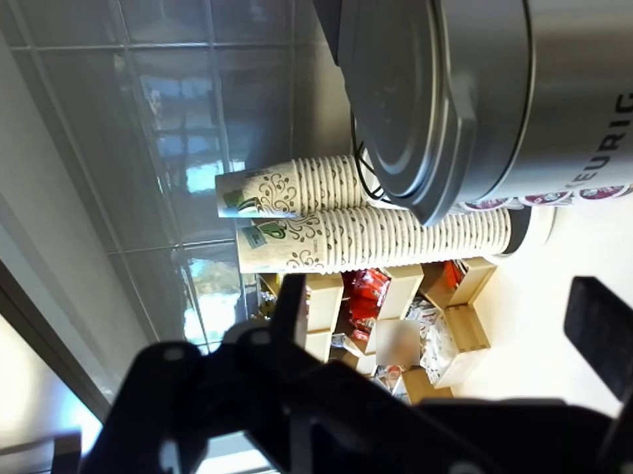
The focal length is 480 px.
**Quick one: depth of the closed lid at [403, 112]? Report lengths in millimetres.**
Depth: 211 mm.

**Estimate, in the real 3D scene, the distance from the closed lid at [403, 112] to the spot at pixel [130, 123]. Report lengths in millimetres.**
Somewhere around 601 mm.

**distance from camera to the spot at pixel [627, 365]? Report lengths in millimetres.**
Its depth is about 122 mm.

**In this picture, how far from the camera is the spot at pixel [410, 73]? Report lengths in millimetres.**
It's roughly 198 mm from the lens.

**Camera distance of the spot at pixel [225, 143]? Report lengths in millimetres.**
Somewhere near 777 mm.

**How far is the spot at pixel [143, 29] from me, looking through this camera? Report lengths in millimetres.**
It's about 610 mm away.

